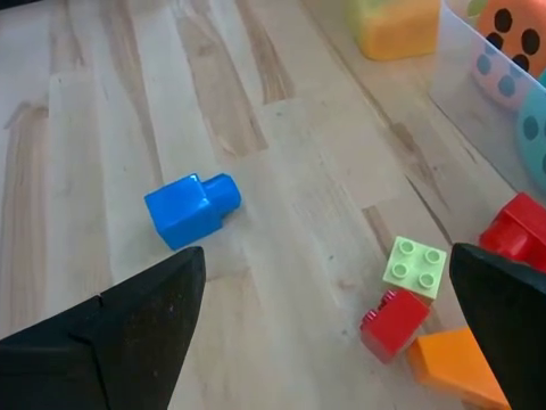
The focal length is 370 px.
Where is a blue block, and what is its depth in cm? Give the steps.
Position in the image: (191, 207)
Endpoints: (154, 226), (235, 185)
Size in the image = √((235 − 154)² + (226 − 185)²) = 91 px
Physical size ≈ 5.8 cm
Depth = focal length × physical size / size in the image = 370 × 5.8 / 91 = 23.6 cm
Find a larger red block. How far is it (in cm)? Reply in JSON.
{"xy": [543, 244], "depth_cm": 21.3}
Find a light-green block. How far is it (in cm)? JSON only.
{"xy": [418, 264], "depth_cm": 22.1}
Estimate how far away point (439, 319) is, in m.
0.223
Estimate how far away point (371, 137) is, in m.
0.301
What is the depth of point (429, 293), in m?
0.212
